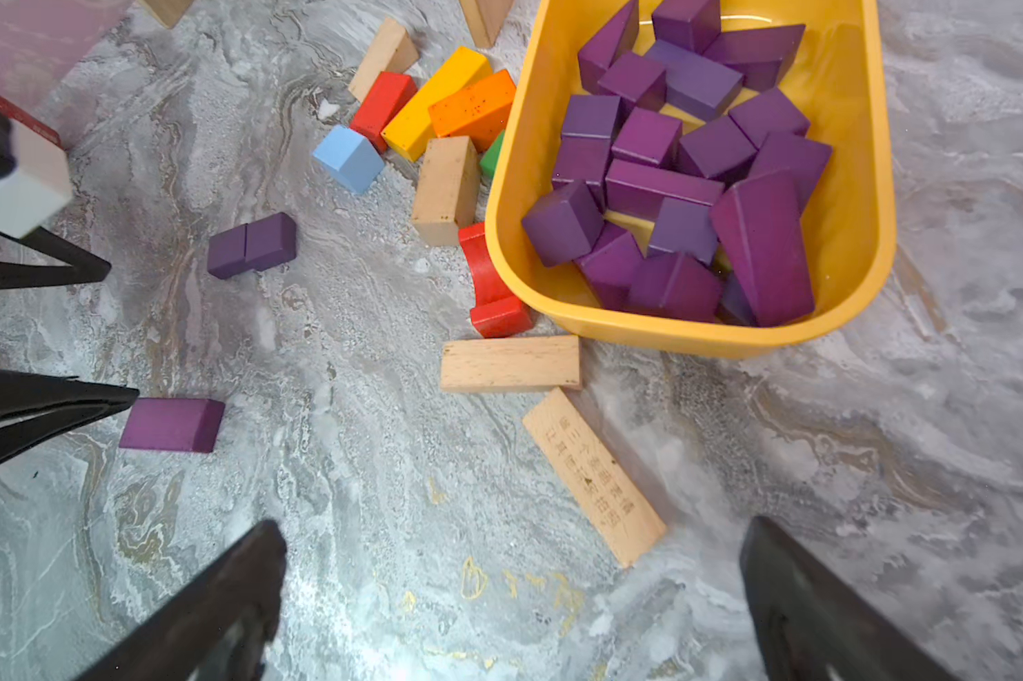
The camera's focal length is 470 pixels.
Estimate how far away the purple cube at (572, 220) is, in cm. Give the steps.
Real span ~ 3.8 cm
Edge pixels: (532, 242), (597, 208)
Span in the image = sqrt((597 - 532)**2 + (242 - 208)**2) = 73 px
Depth = focal length * real span / span in the image = 470 * 3.8 / 73 = 24.5 cm
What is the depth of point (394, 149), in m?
0.34
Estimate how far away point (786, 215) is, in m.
0.21
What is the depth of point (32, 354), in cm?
35.9
